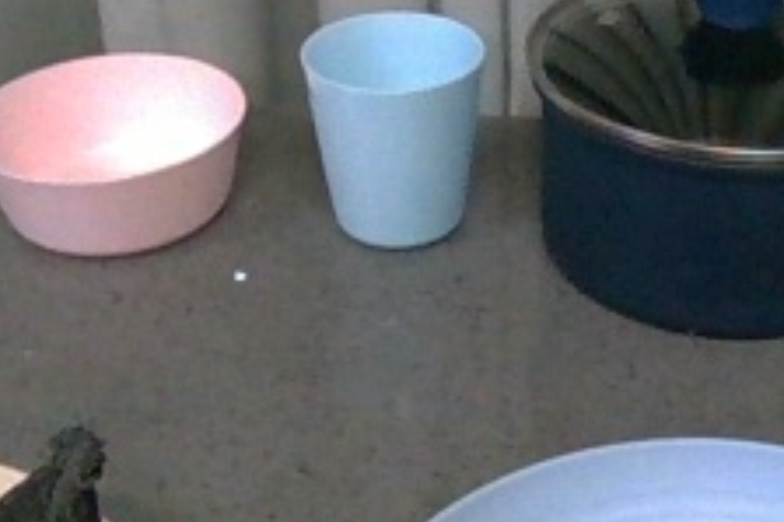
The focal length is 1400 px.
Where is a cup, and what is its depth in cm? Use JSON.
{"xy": [393, 166], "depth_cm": 58.2}
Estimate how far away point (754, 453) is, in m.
0.451
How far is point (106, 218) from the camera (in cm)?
58.3
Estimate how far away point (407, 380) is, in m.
0.528
